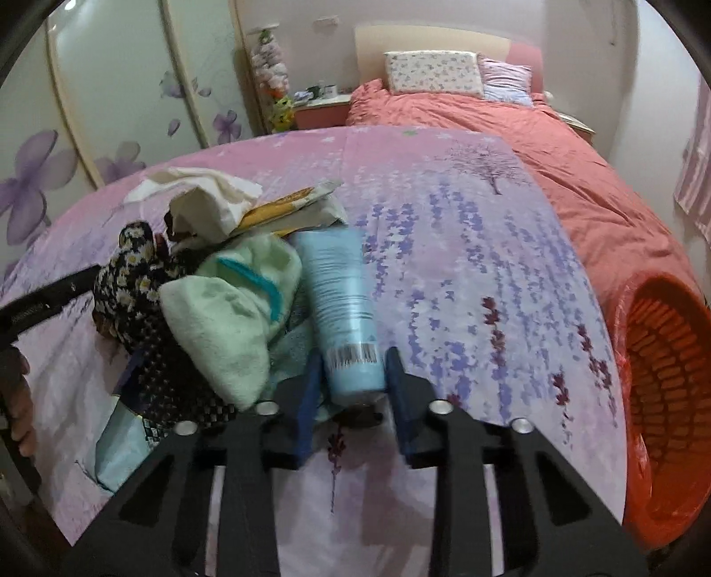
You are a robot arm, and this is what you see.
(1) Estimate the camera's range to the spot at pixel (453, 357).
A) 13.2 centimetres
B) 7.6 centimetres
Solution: A
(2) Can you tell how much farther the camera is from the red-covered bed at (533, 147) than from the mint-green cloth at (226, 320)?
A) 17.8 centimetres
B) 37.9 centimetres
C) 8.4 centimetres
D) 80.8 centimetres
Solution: D
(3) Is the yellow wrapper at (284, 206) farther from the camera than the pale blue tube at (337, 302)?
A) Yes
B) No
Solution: A
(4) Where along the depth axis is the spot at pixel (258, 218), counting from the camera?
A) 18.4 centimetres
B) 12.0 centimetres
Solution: A
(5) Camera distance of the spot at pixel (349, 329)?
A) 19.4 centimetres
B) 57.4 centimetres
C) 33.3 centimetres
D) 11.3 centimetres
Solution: D
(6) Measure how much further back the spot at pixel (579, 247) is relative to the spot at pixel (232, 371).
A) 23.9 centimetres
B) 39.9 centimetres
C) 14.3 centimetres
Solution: B
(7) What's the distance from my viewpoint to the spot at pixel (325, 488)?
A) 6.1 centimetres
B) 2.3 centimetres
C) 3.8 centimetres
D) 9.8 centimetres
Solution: D
